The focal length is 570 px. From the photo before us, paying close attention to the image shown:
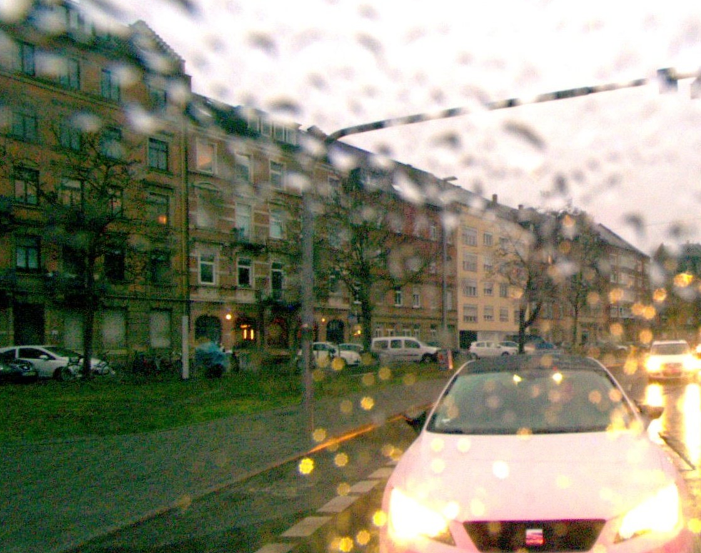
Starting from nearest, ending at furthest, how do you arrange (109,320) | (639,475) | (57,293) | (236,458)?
(639,475), (236,458), (57,293), (109,320)

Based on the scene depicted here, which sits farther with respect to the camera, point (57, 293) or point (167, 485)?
point (57, 293)

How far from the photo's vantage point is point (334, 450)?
386 inches

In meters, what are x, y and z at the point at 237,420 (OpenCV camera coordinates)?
(-2.17, 3.10, 13.02)

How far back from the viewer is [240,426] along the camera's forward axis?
1193 centimetres

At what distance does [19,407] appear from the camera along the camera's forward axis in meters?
16.9

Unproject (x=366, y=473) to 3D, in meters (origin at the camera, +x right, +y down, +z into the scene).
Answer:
(0.27, 2.63, 7.59)

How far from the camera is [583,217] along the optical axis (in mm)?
39207

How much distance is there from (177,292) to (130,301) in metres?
2.72

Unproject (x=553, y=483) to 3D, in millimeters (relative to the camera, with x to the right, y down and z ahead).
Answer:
(1126, 1147, 2897)

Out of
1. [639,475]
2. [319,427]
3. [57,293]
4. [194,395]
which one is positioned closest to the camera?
[639,475]

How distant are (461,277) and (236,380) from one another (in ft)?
124

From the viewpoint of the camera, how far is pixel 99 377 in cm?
2254

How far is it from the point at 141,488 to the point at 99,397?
1225 centimetres

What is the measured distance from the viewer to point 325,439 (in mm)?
10192

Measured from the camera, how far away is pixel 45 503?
696cm

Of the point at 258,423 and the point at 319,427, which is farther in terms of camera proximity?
the point at 258,423

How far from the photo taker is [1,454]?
987 centimetres

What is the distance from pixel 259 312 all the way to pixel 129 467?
3521 centimetres

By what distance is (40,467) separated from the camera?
28.5ft

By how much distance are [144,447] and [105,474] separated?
5.60ft

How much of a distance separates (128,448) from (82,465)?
1.20 meters
